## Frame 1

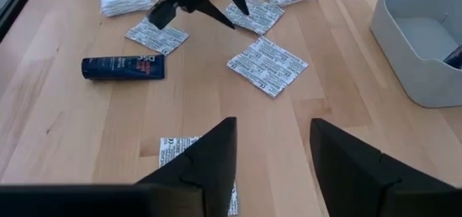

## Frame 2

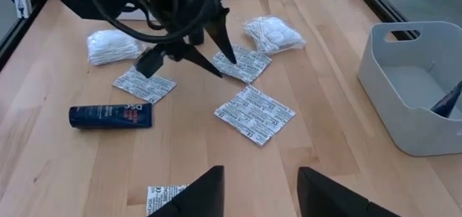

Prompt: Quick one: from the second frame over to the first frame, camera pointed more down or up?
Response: Down.

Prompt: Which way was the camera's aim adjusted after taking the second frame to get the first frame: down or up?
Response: Down.

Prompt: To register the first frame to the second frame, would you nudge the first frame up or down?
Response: Down.

